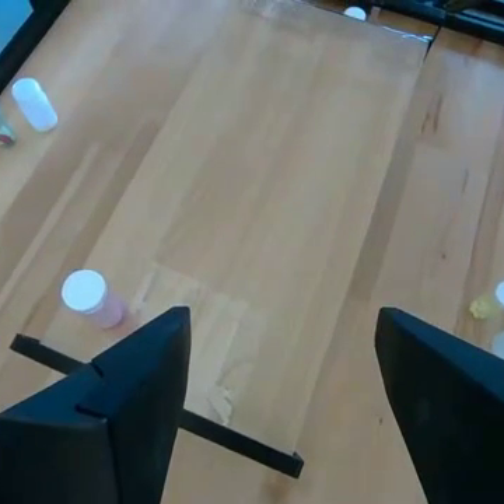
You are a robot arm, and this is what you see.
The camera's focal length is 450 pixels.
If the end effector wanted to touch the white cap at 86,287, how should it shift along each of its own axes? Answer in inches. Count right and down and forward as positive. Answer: [-4.2, 2.3, 6.2]
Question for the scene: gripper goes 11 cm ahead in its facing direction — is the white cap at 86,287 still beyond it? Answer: Yep.
